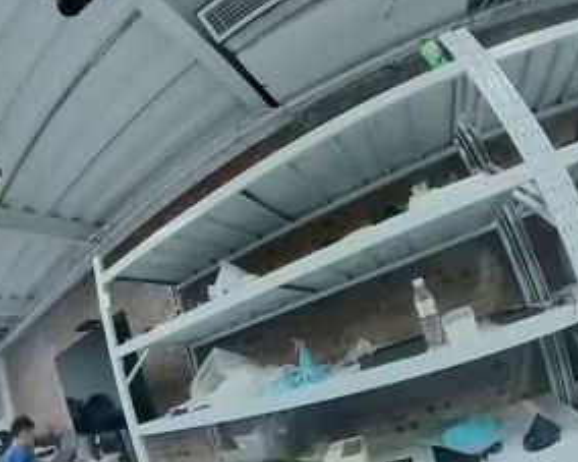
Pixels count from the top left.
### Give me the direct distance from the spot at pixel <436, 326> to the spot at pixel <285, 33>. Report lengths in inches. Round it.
56

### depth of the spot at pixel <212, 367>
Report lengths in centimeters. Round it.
120

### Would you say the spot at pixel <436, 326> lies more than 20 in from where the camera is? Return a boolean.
True

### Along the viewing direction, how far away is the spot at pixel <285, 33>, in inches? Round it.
55

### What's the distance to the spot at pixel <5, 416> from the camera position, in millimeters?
3280

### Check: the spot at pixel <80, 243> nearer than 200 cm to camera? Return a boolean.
False

